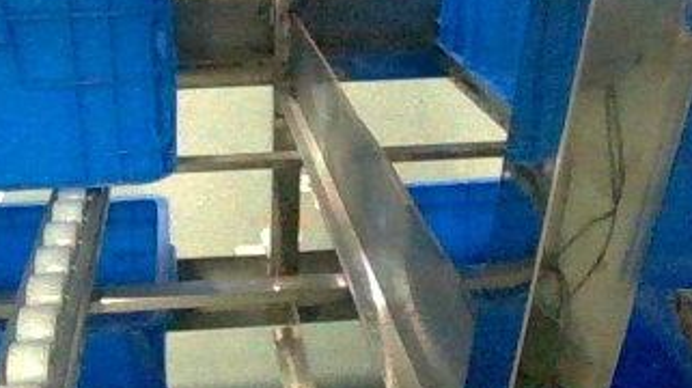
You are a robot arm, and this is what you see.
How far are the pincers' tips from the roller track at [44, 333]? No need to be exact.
That's about 44 cm.
